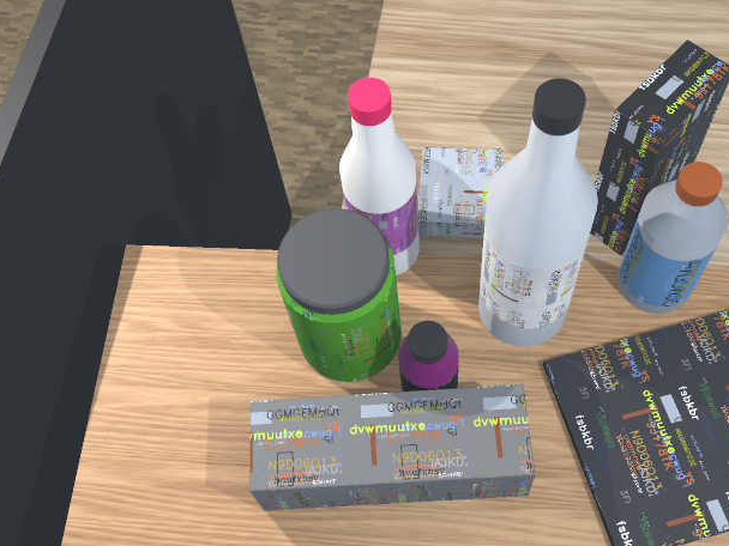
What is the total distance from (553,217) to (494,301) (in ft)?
0.473

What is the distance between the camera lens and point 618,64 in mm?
940

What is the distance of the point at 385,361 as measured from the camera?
79.6 centimetres

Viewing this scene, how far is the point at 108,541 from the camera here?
765mm

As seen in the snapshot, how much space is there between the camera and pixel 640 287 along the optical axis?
791 mm

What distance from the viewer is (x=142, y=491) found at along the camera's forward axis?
0.782 m

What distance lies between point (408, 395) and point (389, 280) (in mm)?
95

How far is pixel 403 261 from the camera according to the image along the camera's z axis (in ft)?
2.740

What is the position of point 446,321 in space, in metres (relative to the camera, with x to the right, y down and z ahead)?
(0.072, 0.042, 0.829)

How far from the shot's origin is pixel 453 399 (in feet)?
2.386

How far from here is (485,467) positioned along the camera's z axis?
70.2cm

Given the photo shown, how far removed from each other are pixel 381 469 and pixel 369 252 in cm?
16.3

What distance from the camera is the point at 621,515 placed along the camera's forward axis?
736 mm

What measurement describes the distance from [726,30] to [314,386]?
54.5cm

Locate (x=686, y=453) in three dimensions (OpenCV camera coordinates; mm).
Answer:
(253, 142, 754)

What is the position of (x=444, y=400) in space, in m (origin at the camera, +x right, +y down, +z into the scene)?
(0.061, 0.098, 0.727)

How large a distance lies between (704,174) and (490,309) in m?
0.199
